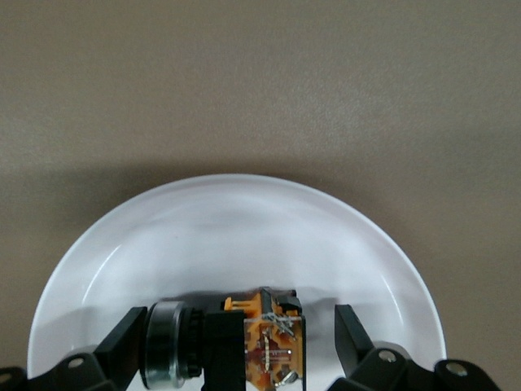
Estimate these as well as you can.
Need to know: does aligning with the switch at (269, 346) require a leftward move of the jaws? (Y/N)
N.
